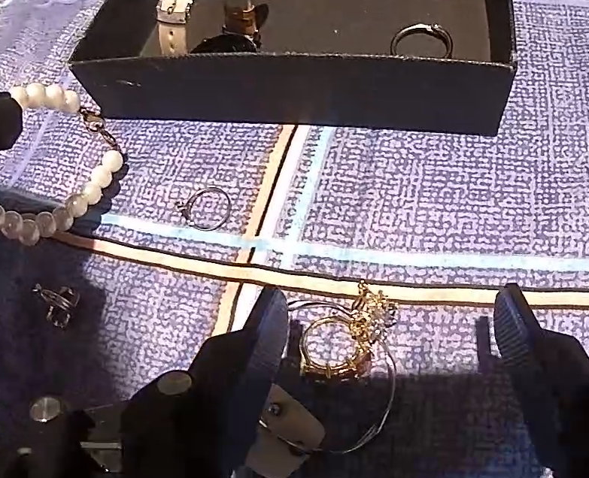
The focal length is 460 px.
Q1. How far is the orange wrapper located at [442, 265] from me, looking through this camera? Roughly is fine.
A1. I can't see the orange wrapper here.

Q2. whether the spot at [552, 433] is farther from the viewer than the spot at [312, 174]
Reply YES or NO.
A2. NO

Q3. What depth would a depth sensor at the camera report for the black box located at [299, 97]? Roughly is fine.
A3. I'd estimate 7 inches.

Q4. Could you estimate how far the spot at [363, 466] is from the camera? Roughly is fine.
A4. Approximately 5 inches.

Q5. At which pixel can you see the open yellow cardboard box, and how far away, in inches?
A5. There isn't an open yellow cardboard box in this view.

